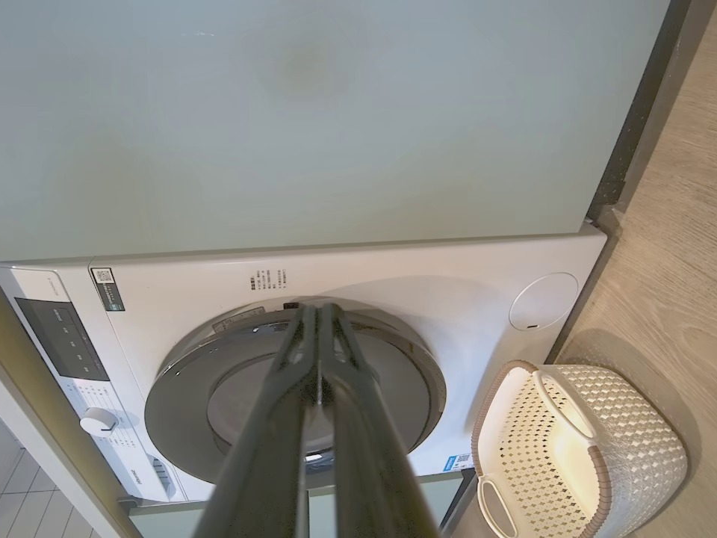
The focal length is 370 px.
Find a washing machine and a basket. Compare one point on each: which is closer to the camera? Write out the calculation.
Washing machine: pixel (156, 327), depth ≈ 47.8 cm
Basket: pixel (588, 445), depth ≈ 39.5 cm
Comparison: 39.5 < 47.8
Answer: basket
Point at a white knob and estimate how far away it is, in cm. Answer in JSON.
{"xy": [100, 421], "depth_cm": 56.5}
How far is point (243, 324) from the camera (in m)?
0.45
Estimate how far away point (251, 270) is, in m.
0.45
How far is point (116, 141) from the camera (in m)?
0.35
